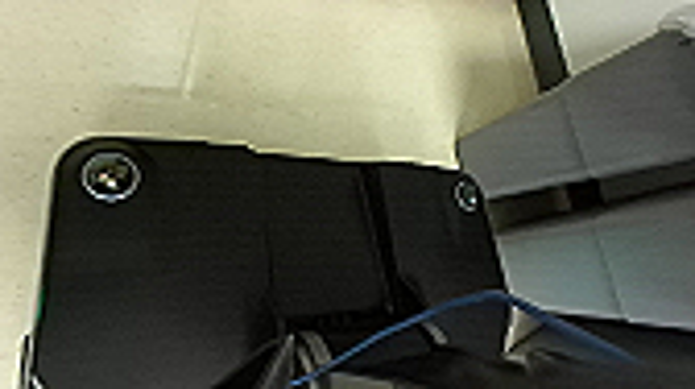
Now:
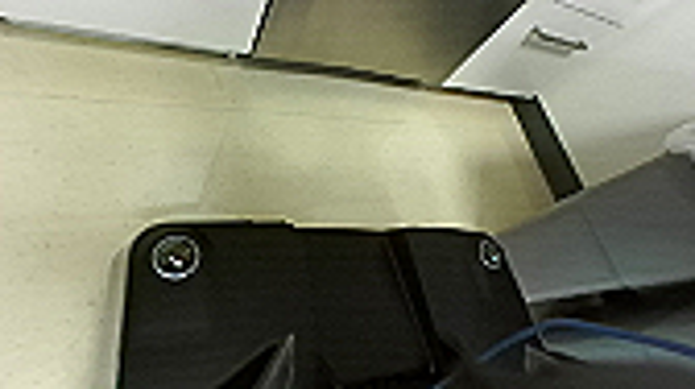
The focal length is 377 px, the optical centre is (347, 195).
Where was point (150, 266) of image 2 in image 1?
[80, 185]
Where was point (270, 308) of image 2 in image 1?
[219, 238]
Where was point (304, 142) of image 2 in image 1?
[283, 56]
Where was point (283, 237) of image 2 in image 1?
[241, 163]
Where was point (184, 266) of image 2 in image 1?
[120, 188]
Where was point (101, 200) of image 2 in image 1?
[45, 104]
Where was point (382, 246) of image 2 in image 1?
[353, 176]
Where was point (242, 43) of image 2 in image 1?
out of view
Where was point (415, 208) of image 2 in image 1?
[400, 140]
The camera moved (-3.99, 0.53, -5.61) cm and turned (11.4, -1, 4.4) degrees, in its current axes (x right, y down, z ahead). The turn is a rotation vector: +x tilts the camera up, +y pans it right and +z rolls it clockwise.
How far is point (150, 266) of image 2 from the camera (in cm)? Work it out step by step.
Match in image 1: (80, 185)
Lens distortion: small
Without the rotation = (80, 185) rotated by (-11.4, 1, -4.4) degrees = (87, 281)
Disparity in x = 87 − 150 = -63 px
Pixels from centre = 87 − 347 = -260 px
Depth = (focal length × move right − pixels from centre × move ahead) ÷ disparity = (377 × (-3.99) − (-260) × (-5.61)) ÷ (-63) = (-1504.23 − 1458.6) ÷ (-63) = -2962.83 ÷ (-63) = 47.0 cm
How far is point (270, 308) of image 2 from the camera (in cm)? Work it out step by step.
Match in image 1: (219, 238)
Lens distortion: small
Without the rotation = (219, 238) rotated by (-11.4, 1, -4.4) degrees = (227, 326)
Disparity in x = 227 − 270 = -43 px
Pixels from centre = 227 − 347 = -120 px
Depth = (focal length × move right − pixels from centre × move ahead) ÷ disparity = (377 × (-3.99) − (-120) × (-5.61)) ÷ (-43) = (-1504.23 − 673.2) ÷ (-43) = -2177.43 ÷ (-43) = 50.6 cm
